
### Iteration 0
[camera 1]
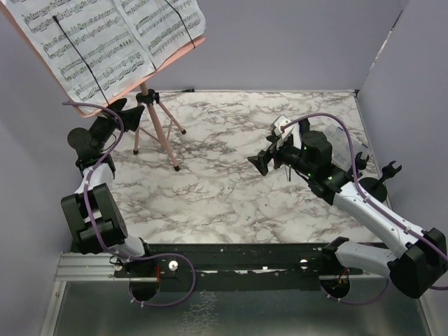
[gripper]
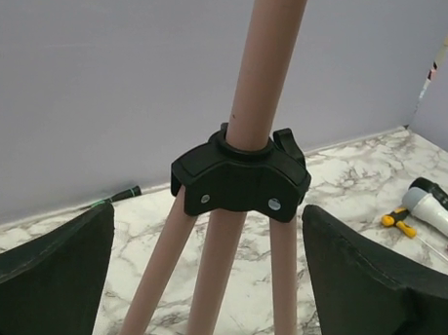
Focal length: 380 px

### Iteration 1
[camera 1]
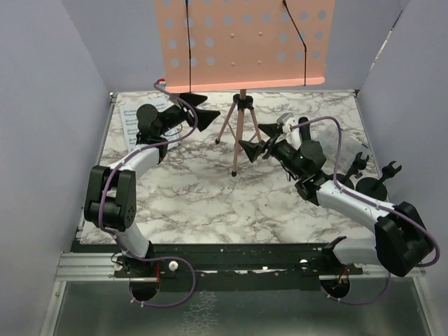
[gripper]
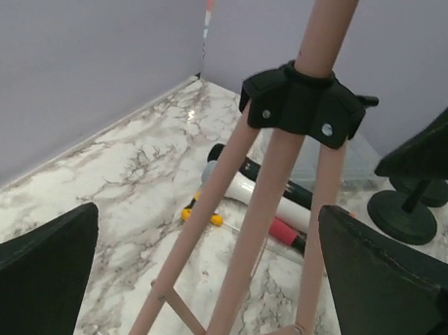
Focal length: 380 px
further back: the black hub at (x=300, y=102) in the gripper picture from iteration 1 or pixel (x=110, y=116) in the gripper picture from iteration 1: pixel (x=110, y=116) in the gripper picture from iteration 1
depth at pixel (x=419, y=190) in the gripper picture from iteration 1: 58.9 centimetres
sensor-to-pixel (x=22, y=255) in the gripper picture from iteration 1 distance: 9.4 centimetres
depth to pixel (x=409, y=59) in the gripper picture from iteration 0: 87.3 centimetres
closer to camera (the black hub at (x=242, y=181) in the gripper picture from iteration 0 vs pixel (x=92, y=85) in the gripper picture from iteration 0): the black hub at (x=242, y=181) in the gripper picture from iteration 0
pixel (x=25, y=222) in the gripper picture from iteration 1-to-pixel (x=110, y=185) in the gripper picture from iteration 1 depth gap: 8.1 centimetres
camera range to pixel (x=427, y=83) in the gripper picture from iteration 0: 97.8 centimetres
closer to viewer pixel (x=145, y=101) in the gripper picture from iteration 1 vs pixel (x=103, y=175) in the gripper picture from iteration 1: pixel (x=103, y=175) in the gripper picture from iteration 1
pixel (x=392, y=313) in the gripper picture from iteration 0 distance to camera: 7.1 centimetres
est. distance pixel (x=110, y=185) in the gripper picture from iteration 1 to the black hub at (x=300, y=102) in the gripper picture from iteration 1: 42.7 centimetres
